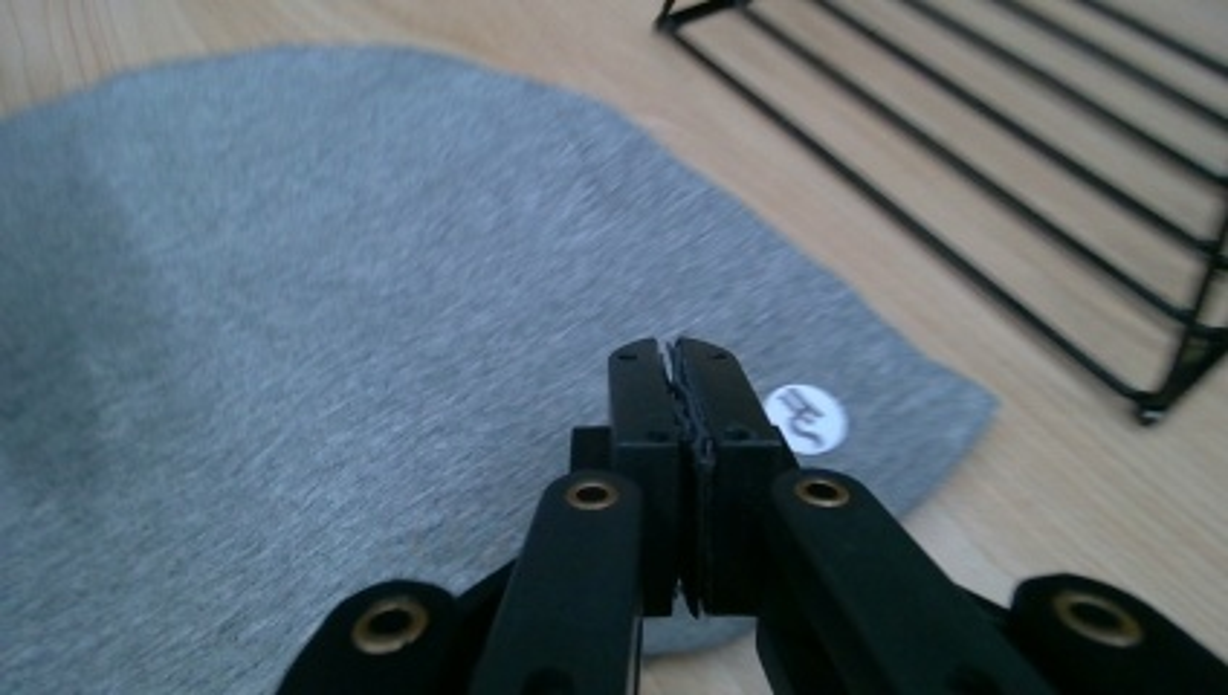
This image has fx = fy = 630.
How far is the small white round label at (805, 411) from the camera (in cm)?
13.7
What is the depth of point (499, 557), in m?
0.122
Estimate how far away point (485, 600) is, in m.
0.064
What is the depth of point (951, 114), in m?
0.208
